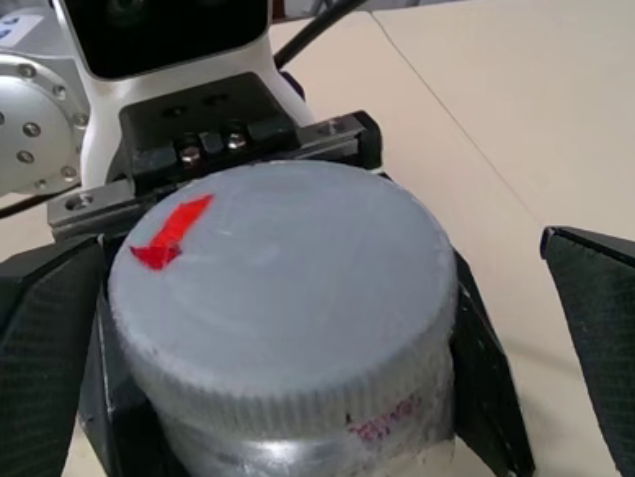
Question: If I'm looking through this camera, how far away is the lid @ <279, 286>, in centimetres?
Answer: approximately 8.2 centimetres

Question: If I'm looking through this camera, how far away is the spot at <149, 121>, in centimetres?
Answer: approximately 14.0 centimetres

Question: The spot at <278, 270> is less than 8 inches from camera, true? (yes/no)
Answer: yes

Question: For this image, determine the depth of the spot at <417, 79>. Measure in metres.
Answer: approximately 0.537 metres

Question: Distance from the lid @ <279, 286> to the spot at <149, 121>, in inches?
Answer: approximately 2.9 inches

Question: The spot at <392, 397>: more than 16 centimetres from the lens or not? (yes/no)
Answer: no

